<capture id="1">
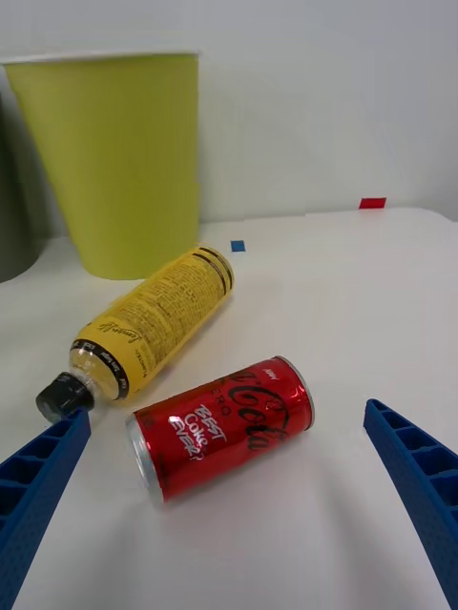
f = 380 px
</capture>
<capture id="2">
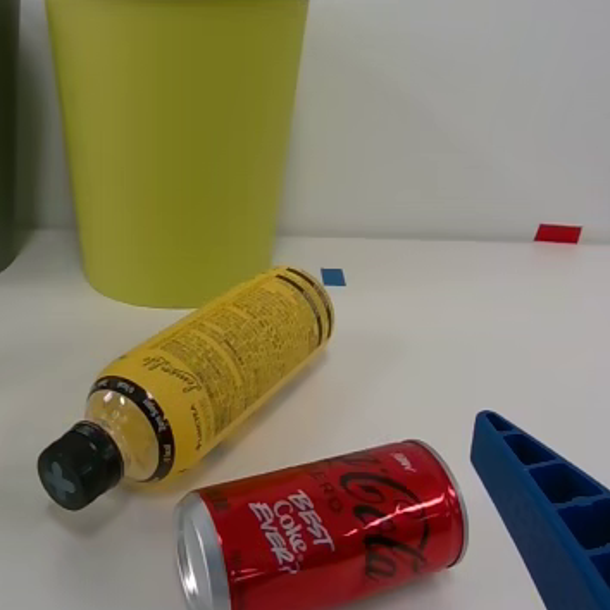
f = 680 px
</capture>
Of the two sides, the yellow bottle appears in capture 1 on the left.
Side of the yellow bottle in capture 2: left.
